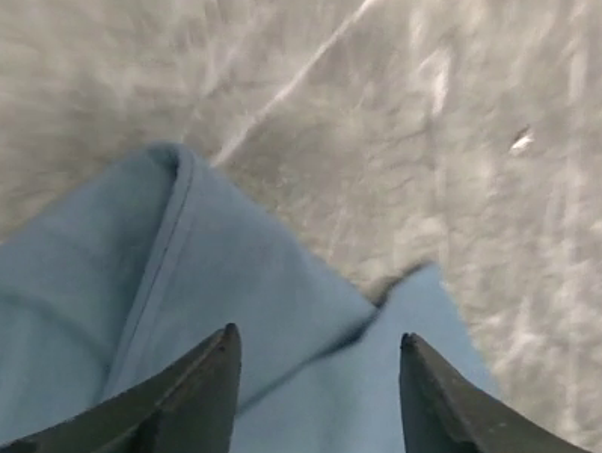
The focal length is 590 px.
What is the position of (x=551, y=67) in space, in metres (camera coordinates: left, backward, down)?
(-0.133, -0.312, -0.085)

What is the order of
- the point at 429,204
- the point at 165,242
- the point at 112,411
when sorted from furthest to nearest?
the point at 429,204
the point at 165,242
the point at 112,411

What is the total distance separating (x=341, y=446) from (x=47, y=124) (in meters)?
0.18

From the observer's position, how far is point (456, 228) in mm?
288

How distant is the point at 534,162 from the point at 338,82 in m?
0.13

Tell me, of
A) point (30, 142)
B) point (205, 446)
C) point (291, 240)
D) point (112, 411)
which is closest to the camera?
point (112, 411)

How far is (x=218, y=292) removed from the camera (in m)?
0.23

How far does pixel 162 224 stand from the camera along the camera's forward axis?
219mm

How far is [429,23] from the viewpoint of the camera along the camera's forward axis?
271mm

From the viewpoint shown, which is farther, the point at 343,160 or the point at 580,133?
the point at 580,133

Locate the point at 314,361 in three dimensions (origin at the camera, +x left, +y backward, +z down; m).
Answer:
(-0.006, -0.254, 0.059)

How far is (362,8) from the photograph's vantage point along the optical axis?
25.4cm

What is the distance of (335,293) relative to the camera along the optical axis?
0.26 meters

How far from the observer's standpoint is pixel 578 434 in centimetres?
34.9

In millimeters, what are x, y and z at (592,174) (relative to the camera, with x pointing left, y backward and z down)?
(-170, -335, -31)

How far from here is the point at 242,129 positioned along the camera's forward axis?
0.23 meters

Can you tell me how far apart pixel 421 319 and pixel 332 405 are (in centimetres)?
6.0

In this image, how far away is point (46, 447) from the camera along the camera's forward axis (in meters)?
0.08

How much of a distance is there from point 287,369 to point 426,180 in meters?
0.11

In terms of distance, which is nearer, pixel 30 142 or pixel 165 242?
pixel 30 142

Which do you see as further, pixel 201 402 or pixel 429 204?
pixel 429 204

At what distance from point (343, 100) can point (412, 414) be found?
16.2 centimetres

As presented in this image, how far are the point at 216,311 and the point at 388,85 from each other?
12.3 centimetres
